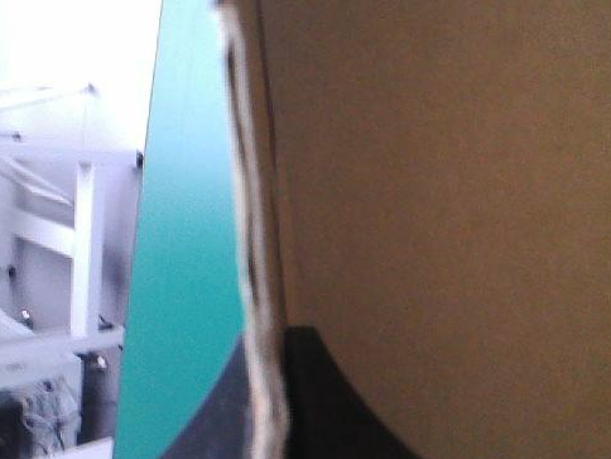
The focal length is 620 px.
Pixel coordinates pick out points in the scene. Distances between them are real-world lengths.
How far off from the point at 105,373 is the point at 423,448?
194.2 cm

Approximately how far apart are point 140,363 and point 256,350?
1.548 ft

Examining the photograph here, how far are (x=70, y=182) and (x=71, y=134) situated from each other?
16.6 cm

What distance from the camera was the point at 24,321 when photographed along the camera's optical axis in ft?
7.74

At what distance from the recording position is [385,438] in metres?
0.08

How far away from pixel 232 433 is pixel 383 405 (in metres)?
0.08

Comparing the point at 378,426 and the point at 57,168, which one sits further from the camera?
the point at 57,168

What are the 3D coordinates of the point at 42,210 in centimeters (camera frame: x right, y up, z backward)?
(-93.3, 6.7, -217.5)

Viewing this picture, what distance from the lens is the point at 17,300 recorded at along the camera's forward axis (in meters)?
2.40

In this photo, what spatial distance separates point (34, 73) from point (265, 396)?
231.7cm

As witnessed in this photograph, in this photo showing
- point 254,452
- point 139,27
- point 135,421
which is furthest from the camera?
point 139,27

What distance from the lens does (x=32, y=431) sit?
2.11 meters

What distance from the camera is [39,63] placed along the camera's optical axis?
2.10 m

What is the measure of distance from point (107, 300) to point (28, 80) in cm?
81.8

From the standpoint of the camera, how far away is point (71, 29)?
6.440ft

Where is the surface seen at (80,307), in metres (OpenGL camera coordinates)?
(-0.627, -0.218, -1.718)

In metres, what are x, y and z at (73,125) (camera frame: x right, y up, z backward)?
(-0.745, 0.334, -1.971)

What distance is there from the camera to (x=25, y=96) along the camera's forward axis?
205.6 centimetres

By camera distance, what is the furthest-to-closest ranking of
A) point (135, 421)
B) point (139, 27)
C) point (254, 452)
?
point (139, 27)
point (135, 421)
point (254, 452)

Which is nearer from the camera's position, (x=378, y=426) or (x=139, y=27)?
(x=378, y=426)

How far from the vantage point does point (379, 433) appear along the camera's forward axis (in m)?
0.08

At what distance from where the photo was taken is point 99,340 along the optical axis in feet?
5.82
